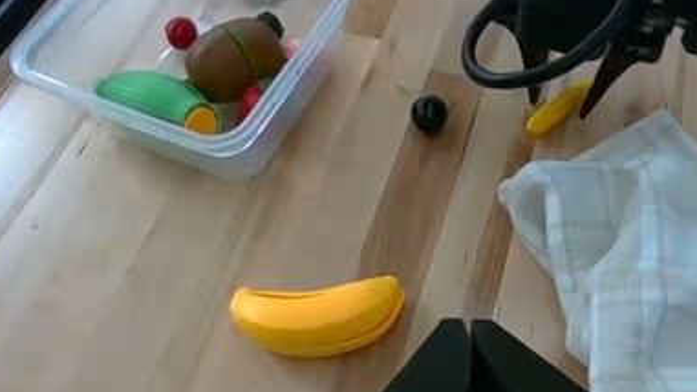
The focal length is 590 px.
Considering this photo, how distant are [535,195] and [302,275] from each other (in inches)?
5.79

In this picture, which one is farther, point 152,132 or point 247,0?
point 247,0

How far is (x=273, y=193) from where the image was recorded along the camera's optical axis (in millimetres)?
399

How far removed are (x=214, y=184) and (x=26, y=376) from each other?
15.5 centimetres

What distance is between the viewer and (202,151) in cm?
35.7

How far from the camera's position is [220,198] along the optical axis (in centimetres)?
40.0

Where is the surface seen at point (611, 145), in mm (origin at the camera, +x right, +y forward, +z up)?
(174, 378, 34)

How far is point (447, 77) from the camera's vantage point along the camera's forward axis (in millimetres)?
437

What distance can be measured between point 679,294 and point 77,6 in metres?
0.41

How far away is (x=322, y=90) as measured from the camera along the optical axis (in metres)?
0.44

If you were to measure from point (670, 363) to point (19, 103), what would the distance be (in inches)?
18.05

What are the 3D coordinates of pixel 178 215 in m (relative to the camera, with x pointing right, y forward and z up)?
(-0.107, 0.397, -0.013)

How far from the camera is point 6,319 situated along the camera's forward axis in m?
0.37

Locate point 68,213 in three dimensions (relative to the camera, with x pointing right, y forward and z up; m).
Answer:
(-0.179, 0.407, -0.012)

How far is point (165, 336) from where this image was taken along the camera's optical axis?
35.4 centimetres

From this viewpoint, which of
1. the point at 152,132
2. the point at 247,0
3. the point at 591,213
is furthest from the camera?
the point at 247,0

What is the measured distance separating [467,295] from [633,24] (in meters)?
0.17

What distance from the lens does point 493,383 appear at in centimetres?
7.8

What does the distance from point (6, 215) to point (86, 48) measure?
0.13 m

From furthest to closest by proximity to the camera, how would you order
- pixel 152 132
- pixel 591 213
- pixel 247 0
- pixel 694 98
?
pixel 247 0 > pixel 694 98 > pixel 152 132 > pixel 591 213

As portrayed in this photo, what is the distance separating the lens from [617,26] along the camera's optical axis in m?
0.27

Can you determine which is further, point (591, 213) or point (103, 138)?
point (103, 138)
